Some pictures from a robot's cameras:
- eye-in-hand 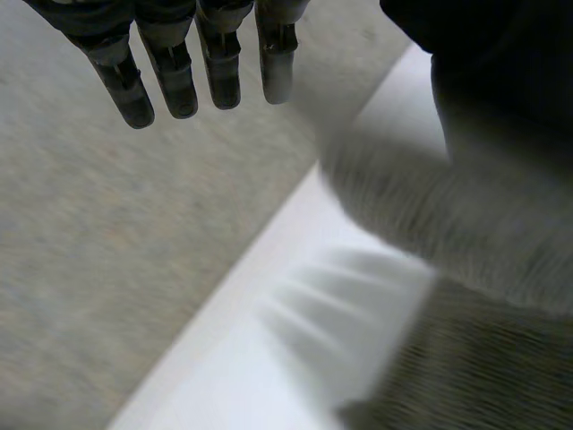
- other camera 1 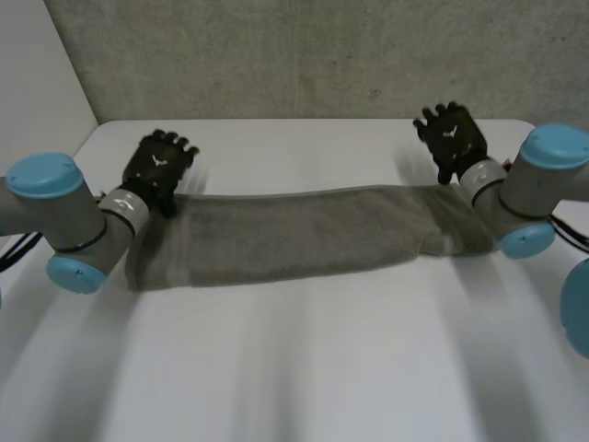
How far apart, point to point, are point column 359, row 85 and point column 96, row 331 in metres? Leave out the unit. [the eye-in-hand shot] 0.556
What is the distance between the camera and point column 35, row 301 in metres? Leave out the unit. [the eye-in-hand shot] 0.439
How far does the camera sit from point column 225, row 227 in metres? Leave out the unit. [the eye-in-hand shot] 0.523
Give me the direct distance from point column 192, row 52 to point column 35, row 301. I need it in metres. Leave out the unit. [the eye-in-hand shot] 0.395
